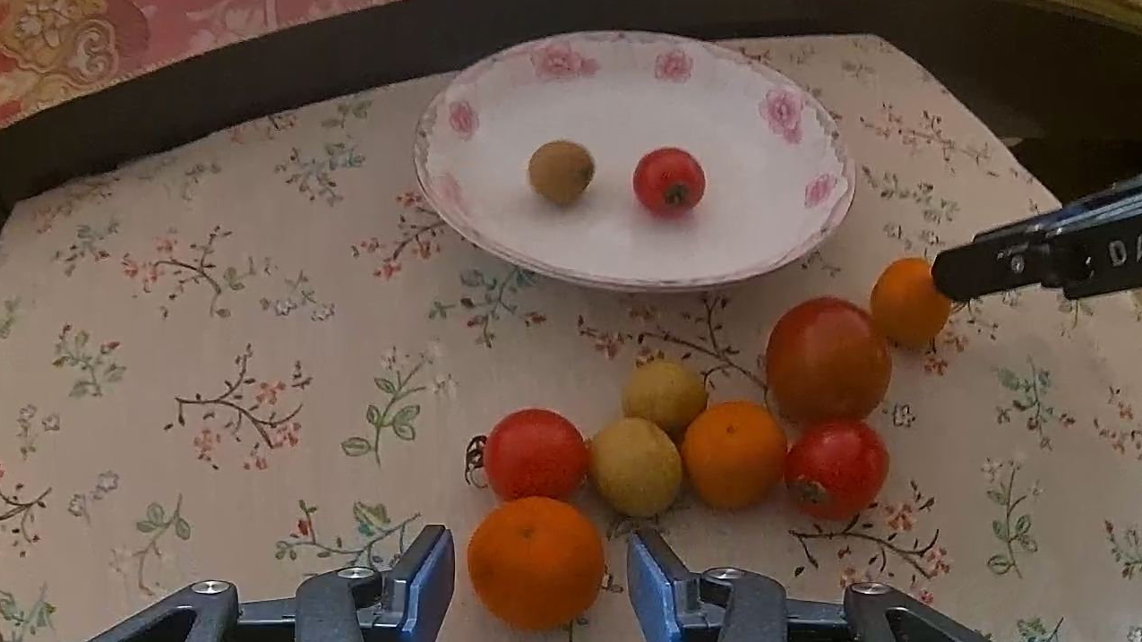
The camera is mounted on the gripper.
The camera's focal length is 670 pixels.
Q: If the red fruit seen at (534, 453) tows the large tomato seen at (827, 360) behind it, which way is the pair heading in the image, right or left?
A: Left.
Q: If you widened the canvas to add room next to the large tomato seen at (827, 360) on the side away from the red fruit seen at (534, 453), which edge would you extend, right or left?
A: Right.
